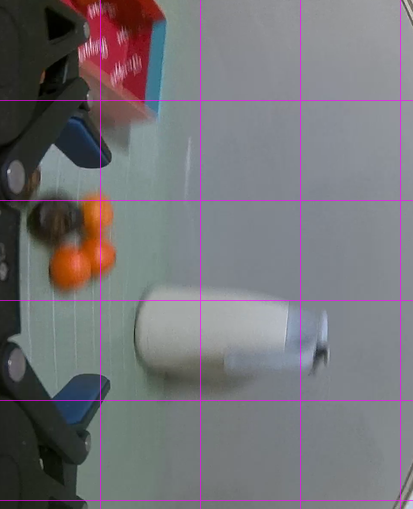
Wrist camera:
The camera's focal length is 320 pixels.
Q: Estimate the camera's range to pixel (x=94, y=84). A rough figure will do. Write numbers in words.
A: ten inches
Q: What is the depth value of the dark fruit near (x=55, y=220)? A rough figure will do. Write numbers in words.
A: ten inches
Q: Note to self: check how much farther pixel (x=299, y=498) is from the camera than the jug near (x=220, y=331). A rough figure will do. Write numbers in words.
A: three inches
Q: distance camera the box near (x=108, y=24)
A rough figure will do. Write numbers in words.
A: twelve inches
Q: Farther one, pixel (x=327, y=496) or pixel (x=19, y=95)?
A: pixel (x=327, y=496)
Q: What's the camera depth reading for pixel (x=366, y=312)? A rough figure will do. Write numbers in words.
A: nineteen inches
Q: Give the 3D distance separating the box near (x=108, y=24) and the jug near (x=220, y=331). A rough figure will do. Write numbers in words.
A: seventeen inches
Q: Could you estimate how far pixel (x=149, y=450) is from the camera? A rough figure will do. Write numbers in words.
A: eighteen inches
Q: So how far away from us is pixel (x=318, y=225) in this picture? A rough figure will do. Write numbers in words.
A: twenty inches
